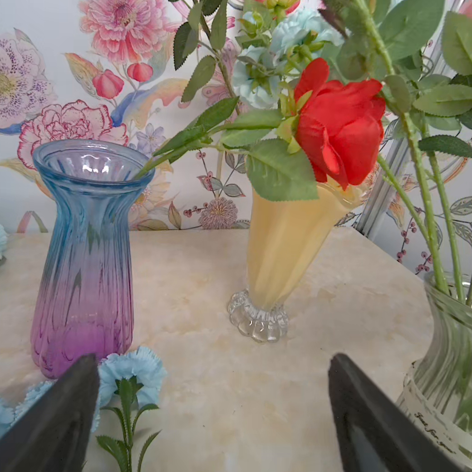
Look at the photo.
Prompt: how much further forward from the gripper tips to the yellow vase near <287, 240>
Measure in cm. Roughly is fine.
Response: 23

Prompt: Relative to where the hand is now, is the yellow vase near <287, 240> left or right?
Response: right

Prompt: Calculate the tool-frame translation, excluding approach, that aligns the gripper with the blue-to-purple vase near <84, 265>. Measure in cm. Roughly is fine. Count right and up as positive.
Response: -12, -8

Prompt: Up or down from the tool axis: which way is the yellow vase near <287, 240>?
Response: down

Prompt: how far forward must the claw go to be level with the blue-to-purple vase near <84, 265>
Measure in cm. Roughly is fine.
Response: 16

